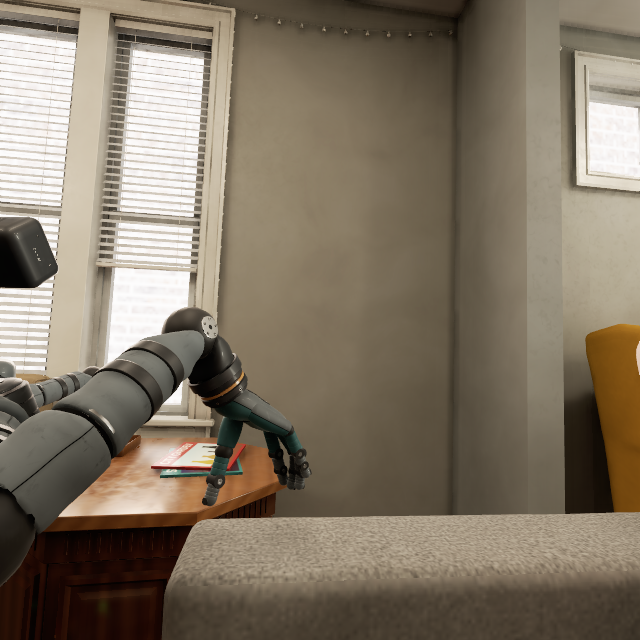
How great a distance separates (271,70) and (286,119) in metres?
0.237

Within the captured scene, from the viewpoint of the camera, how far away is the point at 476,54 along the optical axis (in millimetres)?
1761

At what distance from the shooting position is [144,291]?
2.873m

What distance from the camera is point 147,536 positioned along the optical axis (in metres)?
0.828

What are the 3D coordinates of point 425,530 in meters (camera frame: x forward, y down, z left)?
(0.577, 0.303, -0.152)

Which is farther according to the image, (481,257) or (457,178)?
(457,178)

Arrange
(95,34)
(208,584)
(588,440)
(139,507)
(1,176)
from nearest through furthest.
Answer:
(208,584) < (139,507) < (95,34) < (588,440) < (1,176)

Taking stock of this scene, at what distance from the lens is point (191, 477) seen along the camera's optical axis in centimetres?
104.4

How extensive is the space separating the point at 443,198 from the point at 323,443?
4.100 ft

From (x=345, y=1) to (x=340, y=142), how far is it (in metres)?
0.696

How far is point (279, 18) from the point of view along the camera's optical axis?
1.845 m

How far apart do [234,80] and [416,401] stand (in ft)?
5.418

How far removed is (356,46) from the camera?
6.184ft

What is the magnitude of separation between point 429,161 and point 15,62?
3.081 metres

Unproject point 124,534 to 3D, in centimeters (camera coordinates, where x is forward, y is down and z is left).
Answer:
(82.0, 43.9, 40.0)

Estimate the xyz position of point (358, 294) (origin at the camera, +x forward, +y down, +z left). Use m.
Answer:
(1.793, -0.114, -0.172)

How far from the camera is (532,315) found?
133.1 centimetres

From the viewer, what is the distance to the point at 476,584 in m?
0.469

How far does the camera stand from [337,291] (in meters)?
1.782

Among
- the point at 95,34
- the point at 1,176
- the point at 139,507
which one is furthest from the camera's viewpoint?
the point at 1,176

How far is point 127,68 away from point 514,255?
1856mm

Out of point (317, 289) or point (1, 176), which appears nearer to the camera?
point (317, 289)
